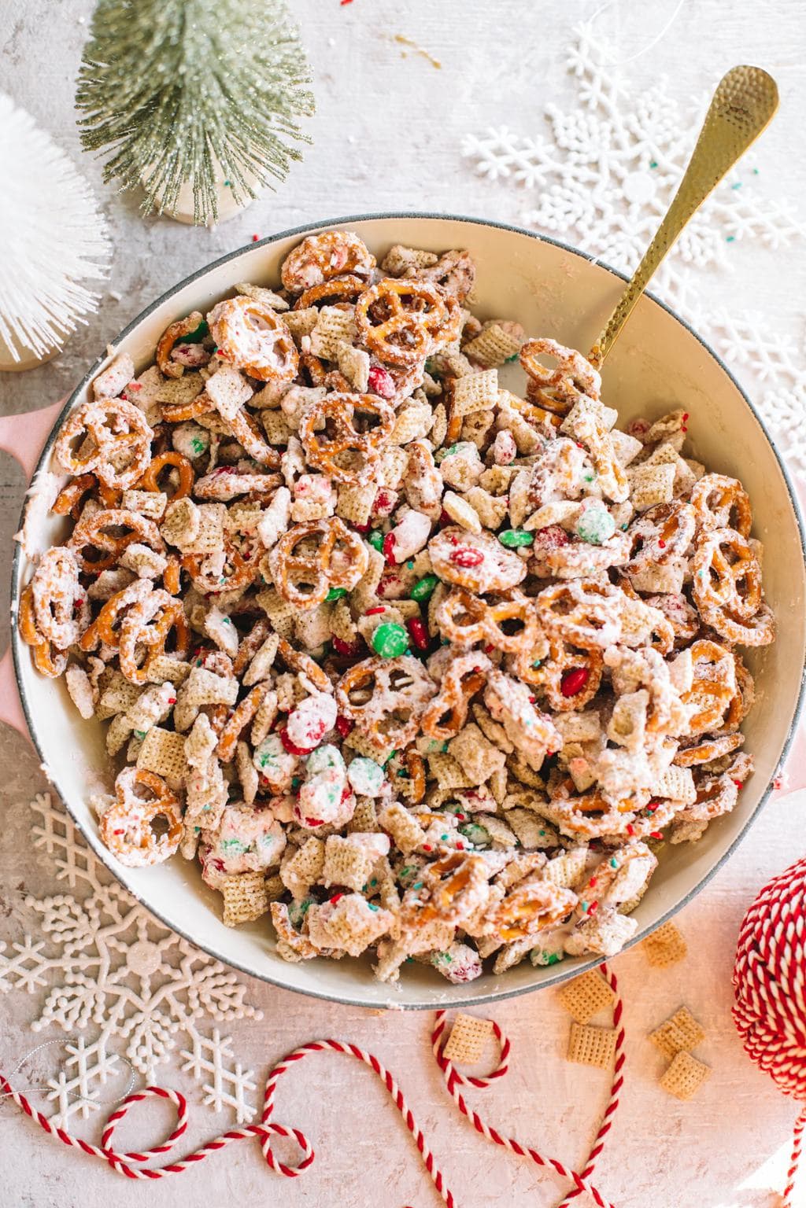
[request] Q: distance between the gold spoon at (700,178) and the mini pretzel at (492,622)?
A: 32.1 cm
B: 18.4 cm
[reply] B
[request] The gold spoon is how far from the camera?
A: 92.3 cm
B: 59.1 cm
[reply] B
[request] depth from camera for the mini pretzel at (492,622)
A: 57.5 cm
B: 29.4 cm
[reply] A
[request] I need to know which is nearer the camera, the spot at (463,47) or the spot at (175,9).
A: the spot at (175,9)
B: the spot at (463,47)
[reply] A
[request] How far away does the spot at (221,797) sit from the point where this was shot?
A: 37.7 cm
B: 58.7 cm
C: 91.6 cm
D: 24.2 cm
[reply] B
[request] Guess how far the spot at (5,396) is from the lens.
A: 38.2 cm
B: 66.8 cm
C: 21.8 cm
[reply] B
